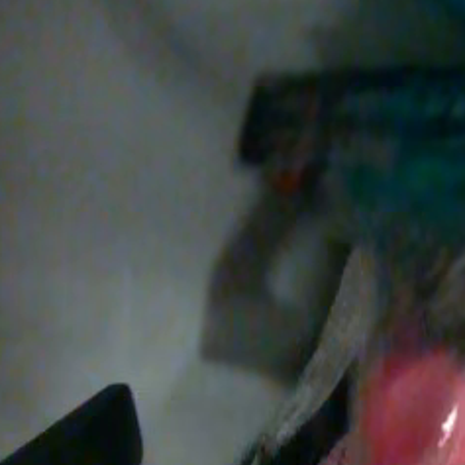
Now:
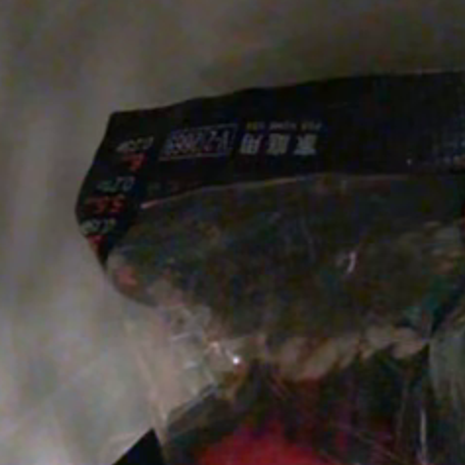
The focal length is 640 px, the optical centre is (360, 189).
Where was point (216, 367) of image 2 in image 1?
moved
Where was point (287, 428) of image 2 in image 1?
moved
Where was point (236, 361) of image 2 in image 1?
moved
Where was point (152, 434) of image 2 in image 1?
on the gripper
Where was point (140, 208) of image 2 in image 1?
on the gripper
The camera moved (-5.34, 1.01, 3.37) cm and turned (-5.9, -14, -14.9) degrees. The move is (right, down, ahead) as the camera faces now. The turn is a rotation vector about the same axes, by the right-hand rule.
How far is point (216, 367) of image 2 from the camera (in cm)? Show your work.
In image 1: it moved, so can't triangulate
Estimated depth ≈ 6.8 cm
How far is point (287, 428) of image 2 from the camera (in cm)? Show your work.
In image 1: it moved, so can't triangulate
Estimated depth ≈ 6.6 cm
